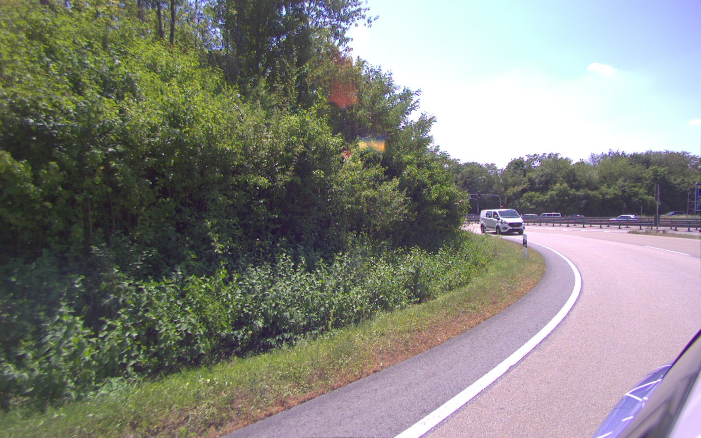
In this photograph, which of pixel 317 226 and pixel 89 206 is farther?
pixel 317 226

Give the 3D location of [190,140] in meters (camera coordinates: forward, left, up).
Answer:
(5.92, 2.54, 1.17)

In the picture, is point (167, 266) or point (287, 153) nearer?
point (167, 266)

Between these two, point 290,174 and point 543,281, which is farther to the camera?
point 543,281

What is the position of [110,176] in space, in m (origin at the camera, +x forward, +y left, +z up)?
(5.55, 3.61, 0.57)

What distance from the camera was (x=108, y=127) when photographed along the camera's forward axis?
5446 millimetres

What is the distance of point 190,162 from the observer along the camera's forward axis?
6.33 m

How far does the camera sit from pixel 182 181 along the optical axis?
625 centimetres

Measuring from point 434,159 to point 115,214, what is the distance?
13.5 meters

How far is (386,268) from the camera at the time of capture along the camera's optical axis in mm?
7621

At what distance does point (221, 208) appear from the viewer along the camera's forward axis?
250 inches

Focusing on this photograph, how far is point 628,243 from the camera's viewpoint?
57.1 ft

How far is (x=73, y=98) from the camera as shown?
200 inches

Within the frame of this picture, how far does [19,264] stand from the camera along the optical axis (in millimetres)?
4692

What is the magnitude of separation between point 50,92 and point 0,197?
1.43m

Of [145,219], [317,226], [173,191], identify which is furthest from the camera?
[317,226]

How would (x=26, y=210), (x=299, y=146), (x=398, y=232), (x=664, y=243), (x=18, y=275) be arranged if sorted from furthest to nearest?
1. (x=664, y=243)
2. (x=398, y=232)
3. (x=299, y=146)
4. (x=26, y=210)
5. (x=18, y=275)

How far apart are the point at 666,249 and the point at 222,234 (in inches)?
668

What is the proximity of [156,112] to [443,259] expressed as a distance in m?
8.09

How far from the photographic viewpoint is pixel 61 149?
5052 mm

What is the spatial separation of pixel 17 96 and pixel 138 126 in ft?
4.52

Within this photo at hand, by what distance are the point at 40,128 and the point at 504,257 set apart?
14.2m

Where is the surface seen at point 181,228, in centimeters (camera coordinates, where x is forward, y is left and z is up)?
(654, 297, -24)
